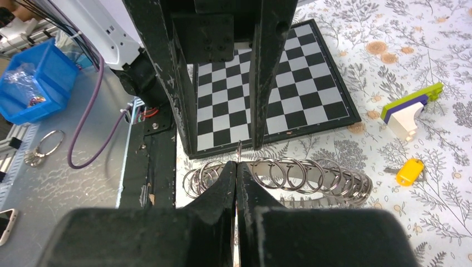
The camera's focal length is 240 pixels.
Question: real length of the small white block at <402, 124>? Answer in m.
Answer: Roughly 0.051 metres at its longest.

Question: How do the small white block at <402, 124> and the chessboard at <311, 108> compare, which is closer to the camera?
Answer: The small white block is in front.

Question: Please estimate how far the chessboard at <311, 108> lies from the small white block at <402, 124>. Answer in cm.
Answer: 14.4 centimetres

